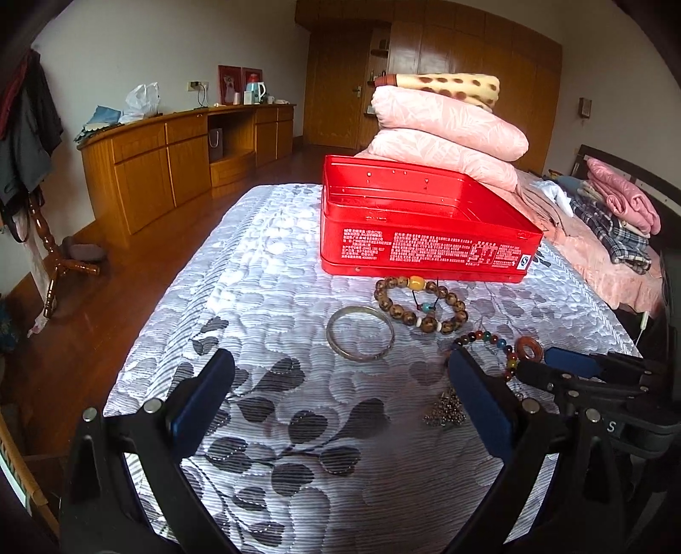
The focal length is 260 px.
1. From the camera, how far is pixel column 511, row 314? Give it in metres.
~0.220 metres
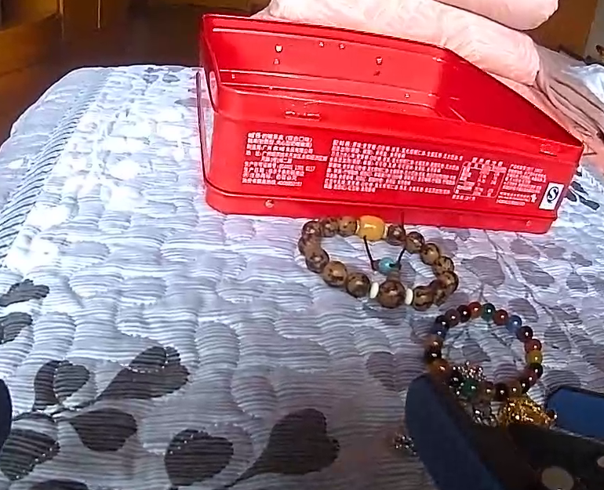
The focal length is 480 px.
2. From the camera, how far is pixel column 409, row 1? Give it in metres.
~0.943 metres
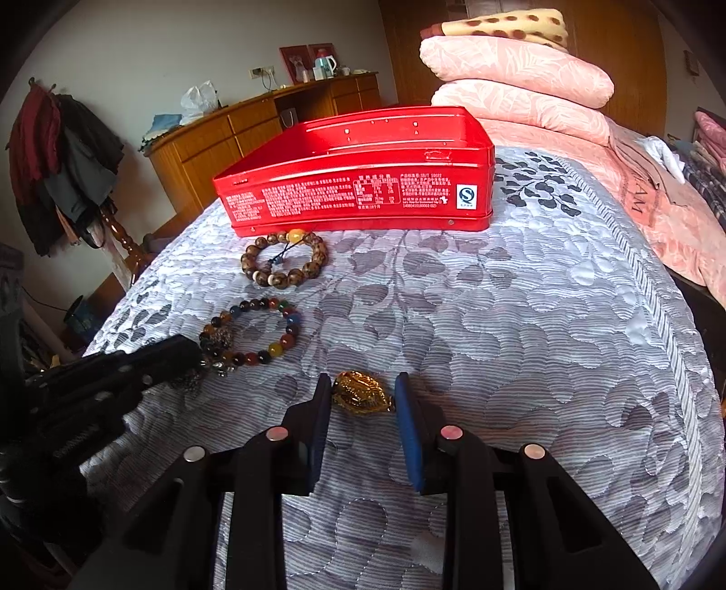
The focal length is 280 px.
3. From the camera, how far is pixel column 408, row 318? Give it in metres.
~0.156 metres
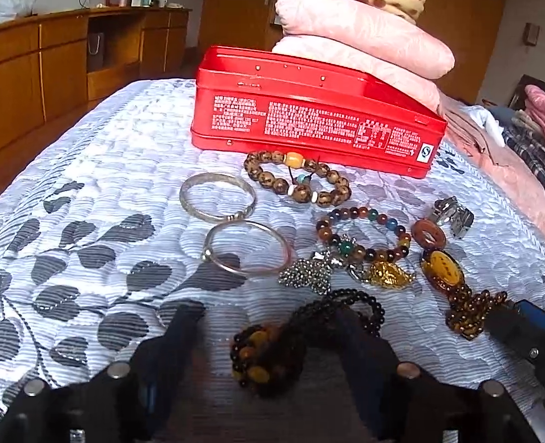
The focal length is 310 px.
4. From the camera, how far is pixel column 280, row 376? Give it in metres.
~0.103 metres
